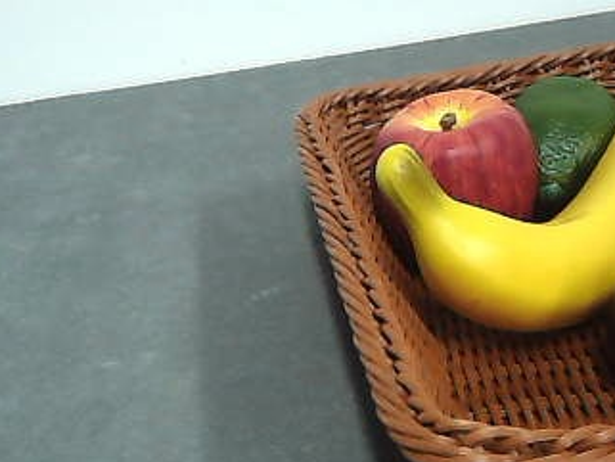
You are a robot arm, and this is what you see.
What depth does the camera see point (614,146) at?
About 37.5 cm.

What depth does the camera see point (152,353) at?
About 37.2 cm.

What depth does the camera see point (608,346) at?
About 30.3 cm.

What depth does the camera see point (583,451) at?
About 20.8 cm.

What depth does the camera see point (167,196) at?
About 52.0 cm.

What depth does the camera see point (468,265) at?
About 29.6 cm.

